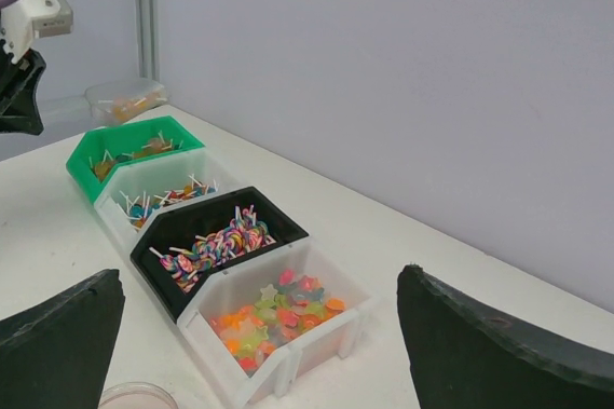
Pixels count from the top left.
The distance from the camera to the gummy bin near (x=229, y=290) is 50.5 centimetres.
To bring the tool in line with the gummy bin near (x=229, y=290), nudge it left.
